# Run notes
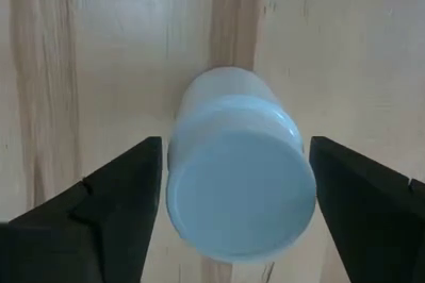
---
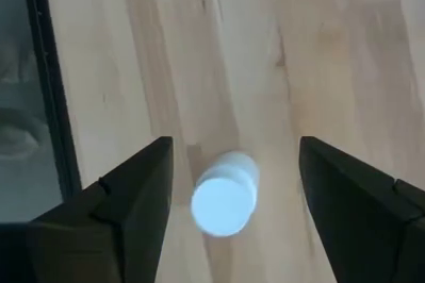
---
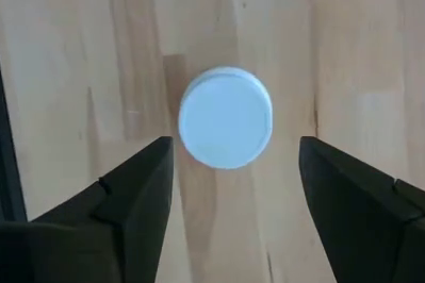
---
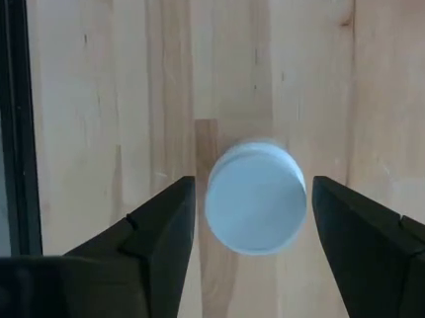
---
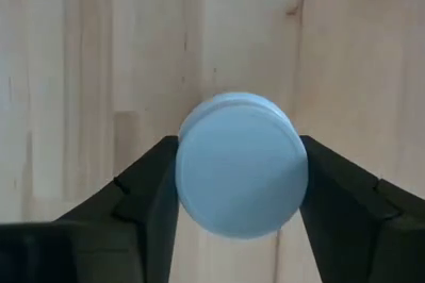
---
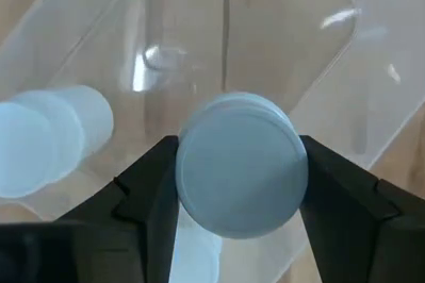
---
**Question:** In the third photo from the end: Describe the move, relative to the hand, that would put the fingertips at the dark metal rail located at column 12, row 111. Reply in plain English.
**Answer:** 14.0 cm left, 0.6 cm up and 8.6 cm forward to reach the dark metal rail located at column 12, row 111.

